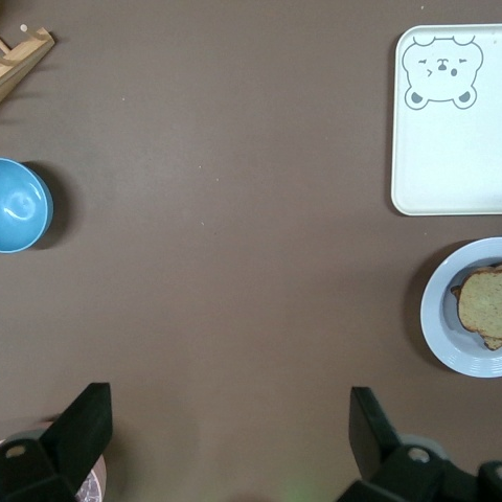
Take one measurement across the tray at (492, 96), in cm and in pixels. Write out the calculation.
True size ≈ 26.6 cm
Edges: (489, 25), (489, 212)
Size in pixels = 212 - 25 = 187 px
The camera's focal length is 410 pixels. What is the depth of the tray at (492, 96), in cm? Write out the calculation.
Depth = focal length × true size / size in pixels = 410 × 26.6 / 187 = 58.3 cm
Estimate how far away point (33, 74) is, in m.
0.594
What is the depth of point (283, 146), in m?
0.605
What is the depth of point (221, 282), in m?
0.640
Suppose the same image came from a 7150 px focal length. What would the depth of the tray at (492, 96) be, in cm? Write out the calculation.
Depth = focal length × true size / size in pixels = 7150 × 26.6 / 187 = 1017.1 cm
